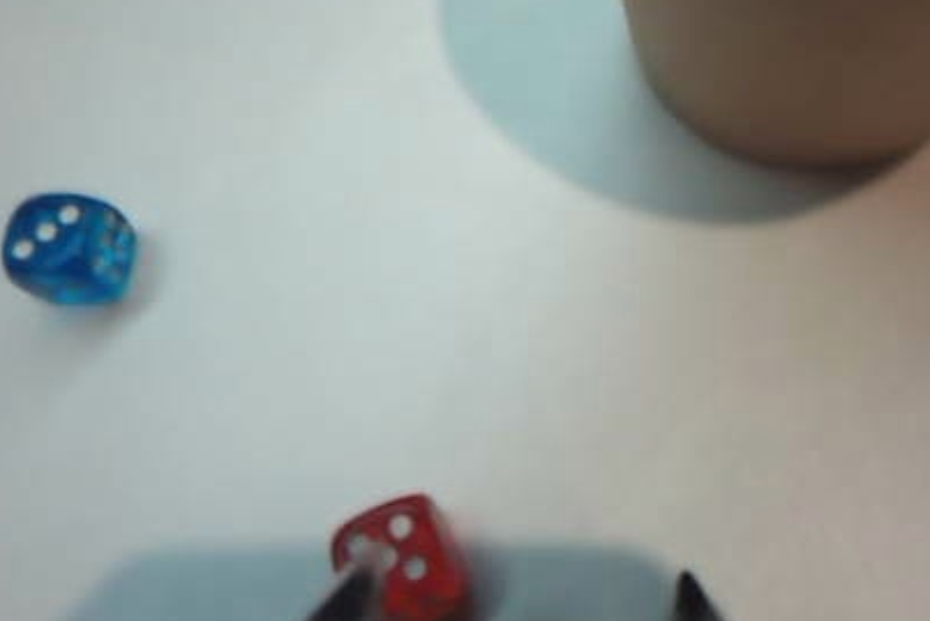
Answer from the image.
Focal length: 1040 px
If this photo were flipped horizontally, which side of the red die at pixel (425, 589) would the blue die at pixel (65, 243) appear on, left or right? right
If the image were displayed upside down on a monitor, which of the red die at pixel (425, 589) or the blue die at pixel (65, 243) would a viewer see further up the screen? the red die
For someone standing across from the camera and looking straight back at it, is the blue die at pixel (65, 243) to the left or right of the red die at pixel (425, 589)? right
